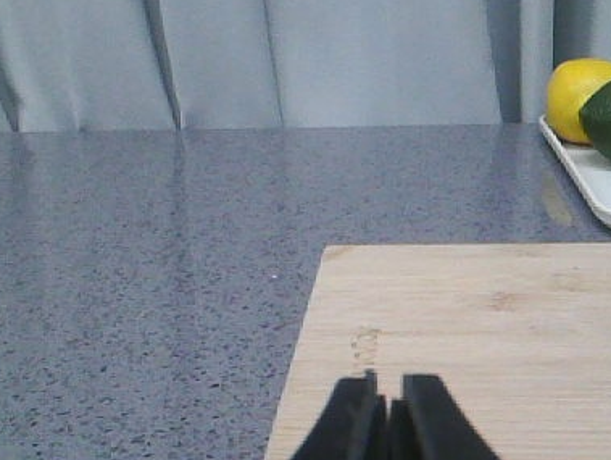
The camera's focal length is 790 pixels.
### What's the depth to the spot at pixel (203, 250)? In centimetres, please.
44.3 cm

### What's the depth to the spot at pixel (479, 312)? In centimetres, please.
31.5 cm

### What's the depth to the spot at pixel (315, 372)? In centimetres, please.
28.1 cm

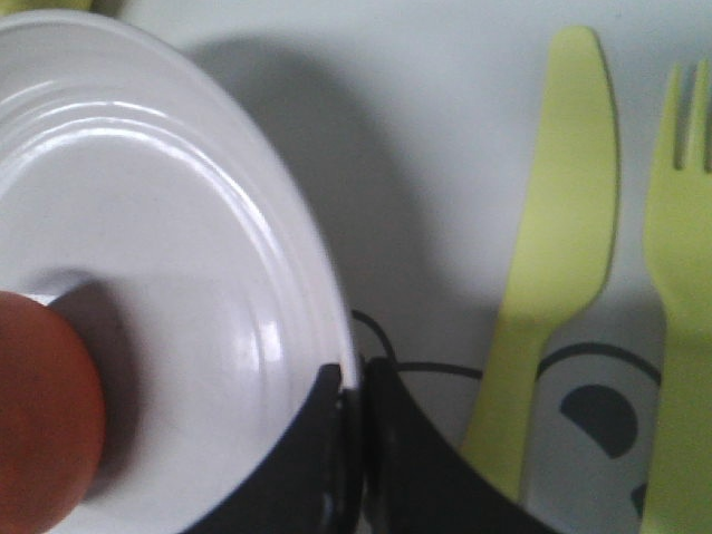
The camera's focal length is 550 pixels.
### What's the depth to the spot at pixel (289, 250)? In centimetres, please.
13.8 cm

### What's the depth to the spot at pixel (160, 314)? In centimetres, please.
16.0 cm

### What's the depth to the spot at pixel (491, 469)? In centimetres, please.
13.9 cm

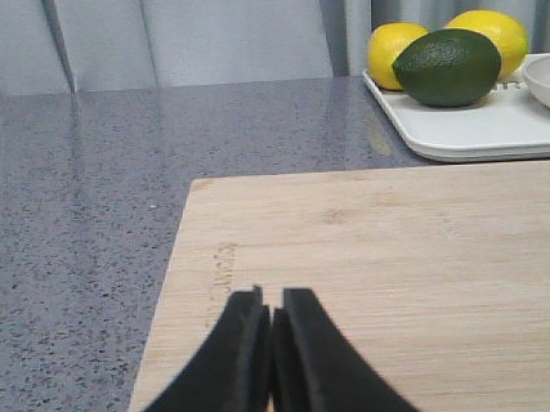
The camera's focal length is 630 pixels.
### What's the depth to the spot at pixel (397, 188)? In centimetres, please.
36.0 cm

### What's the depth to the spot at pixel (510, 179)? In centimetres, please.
36.2 cm

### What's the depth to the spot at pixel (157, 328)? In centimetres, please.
24.9 cm

